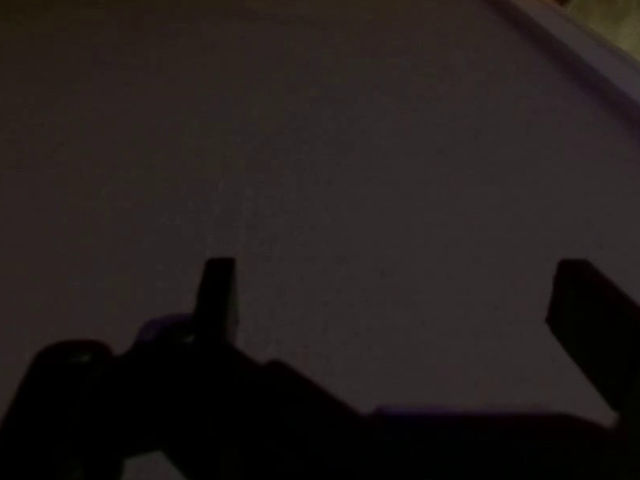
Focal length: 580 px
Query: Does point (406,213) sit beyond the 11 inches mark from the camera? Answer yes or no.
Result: Yes
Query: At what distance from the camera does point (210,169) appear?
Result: Roughly 16.1 inches
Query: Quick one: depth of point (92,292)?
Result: Roughly 12.5 inches
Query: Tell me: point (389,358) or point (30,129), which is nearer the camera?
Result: Point (389,358)
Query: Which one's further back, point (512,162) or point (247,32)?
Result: Point (247,32)
